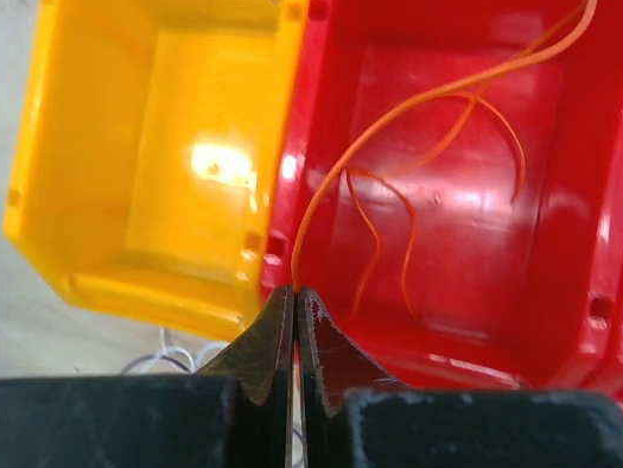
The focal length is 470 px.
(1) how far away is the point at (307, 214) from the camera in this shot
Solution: 0.183 meters
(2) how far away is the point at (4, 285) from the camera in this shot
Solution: 0.295 meters
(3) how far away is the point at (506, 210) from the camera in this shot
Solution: 0.228 meters
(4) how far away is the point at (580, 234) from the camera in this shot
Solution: 0.167 meters
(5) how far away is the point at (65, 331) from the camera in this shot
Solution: 0.285 meters
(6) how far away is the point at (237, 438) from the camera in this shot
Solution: 0.037 meters
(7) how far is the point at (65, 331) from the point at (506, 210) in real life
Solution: 0.264 meters
